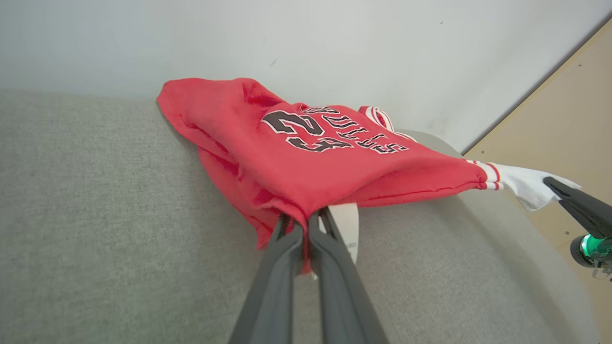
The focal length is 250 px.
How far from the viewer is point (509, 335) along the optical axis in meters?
0.220

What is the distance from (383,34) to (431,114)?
0.409 m

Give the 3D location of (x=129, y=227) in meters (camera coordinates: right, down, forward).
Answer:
(-0.102, 0.032, 0.141)

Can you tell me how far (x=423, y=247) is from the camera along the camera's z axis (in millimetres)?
246

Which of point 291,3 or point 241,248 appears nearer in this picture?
point 241,248

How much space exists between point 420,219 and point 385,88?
444 mm

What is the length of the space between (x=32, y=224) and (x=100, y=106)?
0.122m

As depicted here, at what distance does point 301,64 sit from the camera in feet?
1.538

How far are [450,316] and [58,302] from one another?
0.834 feet

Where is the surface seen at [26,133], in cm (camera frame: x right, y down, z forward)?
(-19.0, -2.6, 15.4)

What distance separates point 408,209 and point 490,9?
2.026 ft

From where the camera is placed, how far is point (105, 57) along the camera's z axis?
12.43 inches

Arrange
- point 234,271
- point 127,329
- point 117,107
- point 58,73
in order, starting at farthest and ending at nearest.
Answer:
point 58,73
point 117,107
point 234,271
point 127,329

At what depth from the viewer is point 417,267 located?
0.223 meters

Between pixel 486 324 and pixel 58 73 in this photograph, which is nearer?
pixel 486 324

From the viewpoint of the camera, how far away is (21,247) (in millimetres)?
111

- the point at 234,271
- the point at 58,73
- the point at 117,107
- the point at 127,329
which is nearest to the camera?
the point at 127,329

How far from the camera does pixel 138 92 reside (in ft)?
1.210

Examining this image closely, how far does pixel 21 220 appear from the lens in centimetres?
11.8

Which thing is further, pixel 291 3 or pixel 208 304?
pixel 291 3

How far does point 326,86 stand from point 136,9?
1.164 ft

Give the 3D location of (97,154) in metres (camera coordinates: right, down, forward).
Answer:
(-0.145, -0.012, 0.165)

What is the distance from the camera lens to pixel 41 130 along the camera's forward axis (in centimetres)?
16.1
